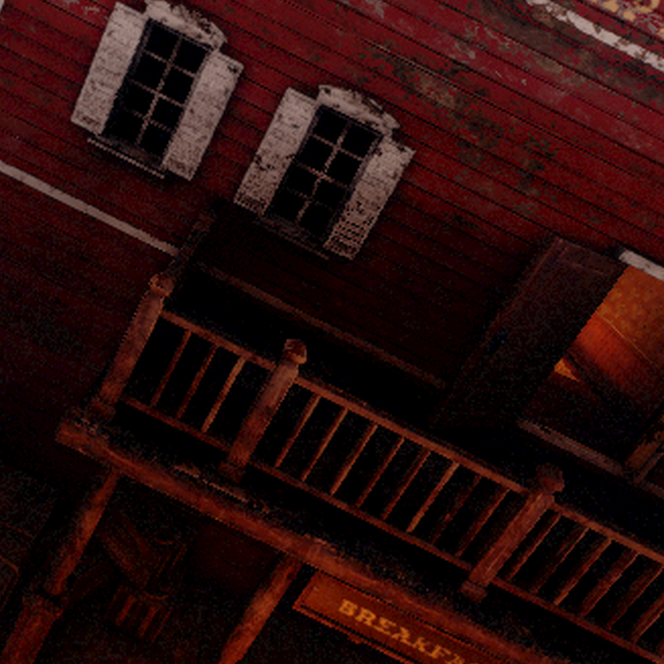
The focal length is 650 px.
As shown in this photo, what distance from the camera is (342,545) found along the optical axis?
479 cm

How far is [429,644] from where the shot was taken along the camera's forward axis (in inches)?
204

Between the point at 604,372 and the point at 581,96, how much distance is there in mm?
6083

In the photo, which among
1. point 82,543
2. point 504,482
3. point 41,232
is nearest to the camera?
point 504,482

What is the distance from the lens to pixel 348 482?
5.49m

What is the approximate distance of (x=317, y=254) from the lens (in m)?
7.15

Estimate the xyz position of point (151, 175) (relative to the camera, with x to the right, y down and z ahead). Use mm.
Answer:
(-2031, -1761, 6875)

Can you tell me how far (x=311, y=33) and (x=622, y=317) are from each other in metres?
7.95

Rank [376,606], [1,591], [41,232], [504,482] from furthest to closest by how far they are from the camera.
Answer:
[41,232] → [1,591] → [376,606] → [504,482]

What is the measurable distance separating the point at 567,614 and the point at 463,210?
3.81 m

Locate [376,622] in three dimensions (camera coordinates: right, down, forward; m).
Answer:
(0.26, 2.02, 5.11)

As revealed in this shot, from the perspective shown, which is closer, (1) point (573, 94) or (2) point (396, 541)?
(2) point (396, 541)

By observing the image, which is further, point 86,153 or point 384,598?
point 86,153

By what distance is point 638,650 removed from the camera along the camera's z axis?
532cm

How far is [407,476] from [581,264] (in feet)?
10.5

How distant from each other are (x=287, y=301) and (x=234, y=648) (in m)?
3.46

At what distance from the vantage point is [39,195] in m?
6.92

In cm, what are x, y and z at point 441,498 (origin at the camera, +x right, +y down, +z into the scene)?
(88, 137, 608)

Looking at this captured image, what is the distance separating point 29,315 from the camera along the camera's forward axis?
7532mm

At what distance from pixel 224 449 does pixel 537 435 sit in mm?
4781

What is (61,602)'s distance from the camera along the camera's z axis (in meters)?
5.77

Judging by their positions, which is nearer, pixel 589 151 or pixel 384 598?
pixel 384 598

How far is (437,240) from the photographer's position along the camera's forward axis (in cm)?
727
